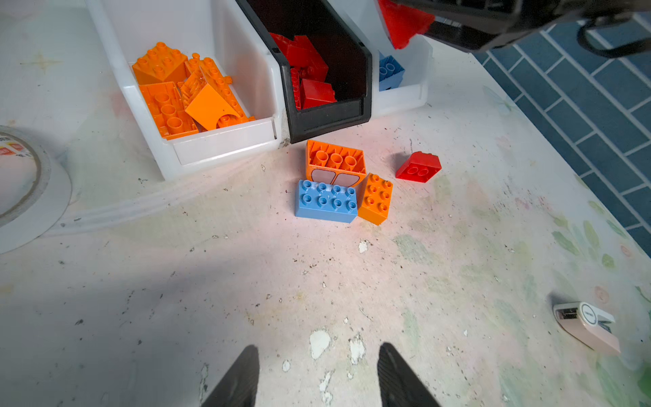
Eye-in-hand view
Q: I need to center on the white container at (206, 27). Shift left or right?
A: Left, that's it.
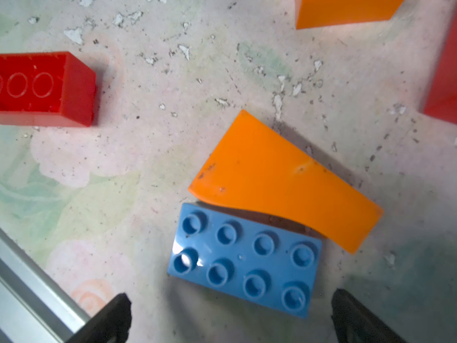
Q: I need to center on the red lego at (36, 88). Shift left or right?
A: Left, that's it.
